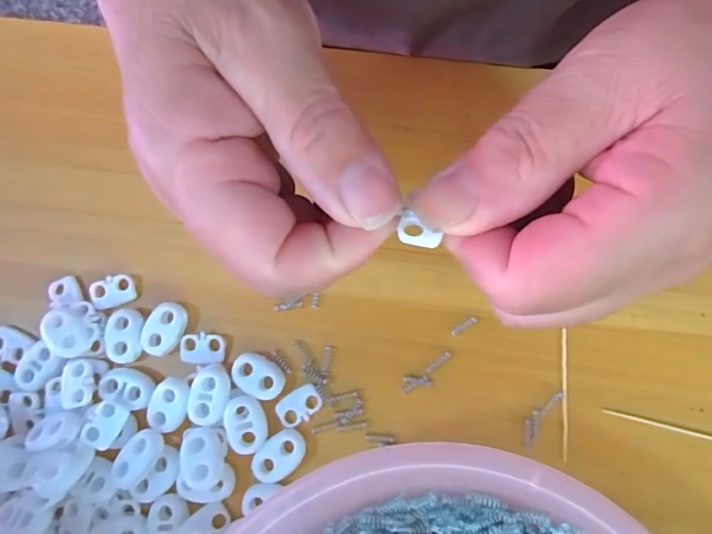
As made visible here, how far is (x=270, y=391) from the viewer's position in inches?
7.72

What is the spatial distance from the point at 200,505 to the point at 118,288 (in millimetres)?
96

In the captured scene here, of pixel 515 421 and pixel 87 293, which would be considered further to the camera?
pixel 87 293

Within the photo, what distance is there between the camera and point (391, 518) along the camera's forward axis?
6.77 inches

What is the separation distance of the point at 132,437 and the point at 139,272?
6.7 centimetres

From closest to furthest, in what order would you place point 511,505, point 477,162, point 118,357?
point 477,162
point 511,505
point 118,357

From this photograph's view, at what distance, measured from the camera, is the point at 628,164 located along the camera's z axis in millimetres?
99

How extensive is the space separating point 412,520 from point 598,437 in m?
0.079

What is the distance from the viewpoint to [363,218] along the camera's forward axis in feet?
0.392

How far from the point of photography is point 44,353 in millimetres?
211

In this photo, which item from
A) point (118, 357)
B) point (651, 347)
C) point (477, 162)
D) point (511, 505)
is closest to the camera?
point (477, 162)

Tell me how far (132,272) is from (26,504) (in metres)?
0.093

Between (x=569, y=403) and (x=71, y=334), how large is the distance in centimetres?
20.3

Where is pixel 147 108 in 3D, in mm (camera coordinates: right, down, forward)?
(-48, -37, 118)

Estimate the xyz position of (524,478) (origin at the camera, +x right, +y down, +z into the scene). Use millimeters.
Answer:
(55, 68, 150)

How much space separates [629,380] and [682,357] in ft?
0.076

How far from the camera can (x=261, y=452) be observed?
0.193 metres

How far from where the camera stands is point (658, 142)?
0.317ft

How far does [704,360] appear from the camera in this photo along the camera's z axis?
0.178 metres

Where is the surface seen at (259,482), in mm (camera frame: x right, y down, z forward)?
(-36, 84, 192)

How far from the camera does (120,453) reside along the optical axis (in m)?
0.198

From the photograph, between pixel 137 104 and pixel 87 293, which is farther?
pixel 87 293
